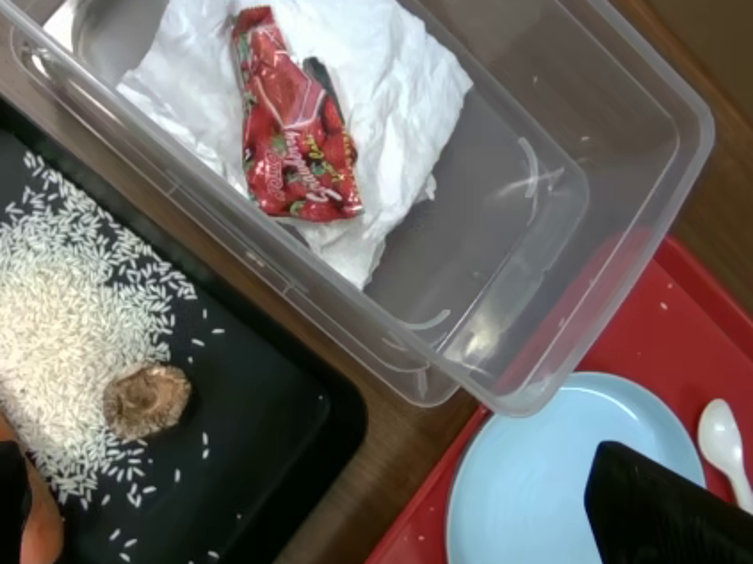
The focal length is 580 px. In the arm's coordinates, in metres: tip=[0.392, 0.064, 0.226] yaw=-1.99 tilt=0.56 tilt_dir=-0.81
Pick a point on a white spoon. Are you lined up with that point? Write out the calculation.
White spoon: pixel (721, 442)
Where the gripper would land: (212, 352)
Gap right in the picture: about 0.342 m
Gap up in the picture: about -0.064 m
Picture right, in the arm's axes = (cos(yaw), sin(yaw)) = (cos(-1.99), sin(-1.99)) = (-0.407, -0.913)
Picture up, in the arm's axes = (-sin(yaw), cos(yaw)) = (0.913, -0.407)
Move = gap right * picture right + gap up * picture up = 0.342 * (-0.407, -0.913) + (-0.064) * (0.913, -0.407) = (-0.198, -0.286) m
Goal = tip + move = (0.392, 0.064) + (-0.198, -0.286) = (0.194, -0.222) m
Distance to move = sqrt((-0.198)^2 + (-0.286)^2) = 0.348 m
Lined up (within 0.02 m)? 0.348 >= 0.02, so no
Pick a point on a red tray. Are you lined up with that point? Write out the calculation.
Red tray: pixel (680, 340)
Where the gripper would land: (212, 352)
Gap right in the picture: about 0.318 m
Gap up in the picture: about 0.004 m
Picture right, in the arm's axes = (cos(yaw), sin(yaw)) = (cos(-1.99), sin(-1.99)) = (-0.407, -0.913)
Picture up, in the arm's axes = (-sin(yaw), cos(yaw)) = (0.913, -0.407)
Move = gap right * picture right + gap up * picture up = 0.318 * (-0.407, -0.913) + 0.004 * (0.913, -0.407) = (-0.126, -0.292) m
Goal = tip + move = (0.392, 0.064) + (-0.126, -0.292) = (0.266, -0.228) m
Distance to move = sqrt((-0.126)^2 + (-0.292)^2) = 0.318 m
Lined up (within 0.02 m)? 0.318 >= 0.02, so no
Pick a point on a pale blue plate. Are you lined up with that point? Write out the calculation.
Pale blue plate: pixel (518, 534)
Where the gripper would land: (212, 352)
Gap right in the picture: about 0.191 m
Gap up in the picture: about -0.116 m
Picture right, in the arm's axes = (cos(yaw), sin(yaw)) = (cos(-1.99), sin(-1.99)) = (-0.407, -0.913)
Picture up, in the arm's axes = (-sin(yaw), cos(yaw)) = (0.913, -0.407)
Move = gap right * picture right + gap up * picture up = 0.191 * (-0.407, -0.913) + (-0.116) * (0.913, -0.407) = (-0.184, -0.127) m
Goal = tip + move = (0.392, 0.064) + (-0.184, -0.127) = (0.208, -0.063) m
Distance to move = sqrt((-0.184)^2 + (-0.127)^2) = 0.224 m
Lined up (within 0.02 m)? 0.224 >= 0.02, so no
